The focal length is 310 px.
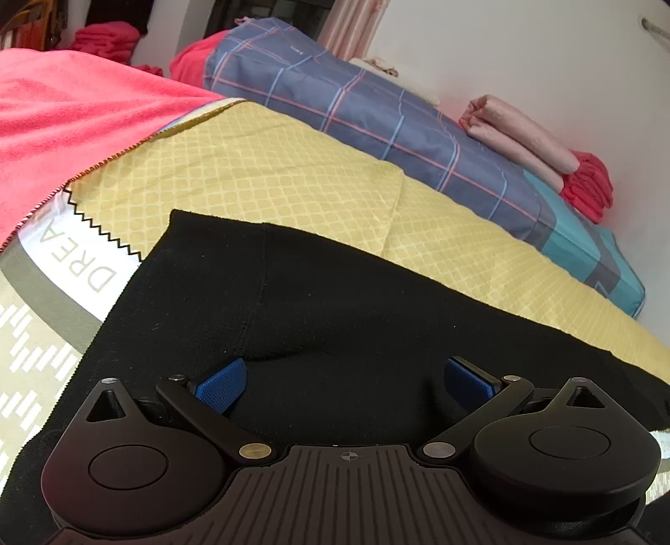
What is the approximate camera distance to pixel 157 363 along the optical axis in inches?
4.85

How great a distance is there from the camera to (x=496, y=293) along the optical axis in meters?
0.28

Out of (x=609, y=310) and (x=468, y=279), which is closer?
(x=468, y=279)

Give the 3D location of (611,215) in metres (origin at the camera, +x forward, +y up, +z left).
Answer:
(1.154, 0.359, -1.365)

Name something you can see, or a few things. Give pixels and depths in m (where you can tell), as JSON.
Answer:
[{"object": "checked blue pillow", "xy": [377, 113], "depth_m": 0.704}, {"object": "yellow patterned bed cover", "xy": [260, 168], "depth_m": 0.249}, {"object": "pink blanket", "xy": [63, 126]}]

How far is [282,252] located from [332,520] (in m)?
0.16

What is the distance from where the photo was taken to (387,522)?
4.2cm

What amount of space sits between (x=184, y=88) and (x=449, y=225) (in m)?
0.35

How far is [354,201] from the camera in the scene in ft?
0.88

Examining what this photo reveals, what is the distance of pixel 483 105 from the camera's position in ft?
3.16

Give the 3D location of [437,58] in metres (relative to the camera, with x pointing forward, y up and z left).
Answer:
(1.057, 0.979, -0.395)

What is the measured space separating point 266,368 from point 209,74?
842 millimetres

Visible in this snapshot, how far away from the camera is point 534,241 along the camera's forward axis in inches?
31.41

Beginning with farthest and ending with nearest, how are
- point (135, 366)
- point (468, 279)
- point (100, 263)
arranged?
1. point (468, 279)
2. point (100, 263)
3. point (135, 366)

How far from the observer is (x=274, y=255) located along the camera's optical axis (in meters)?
0.19

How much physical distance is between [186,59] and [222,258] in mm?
864

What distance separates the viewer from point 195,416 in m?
0.07

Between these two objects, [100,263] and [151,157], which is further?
[151,157]
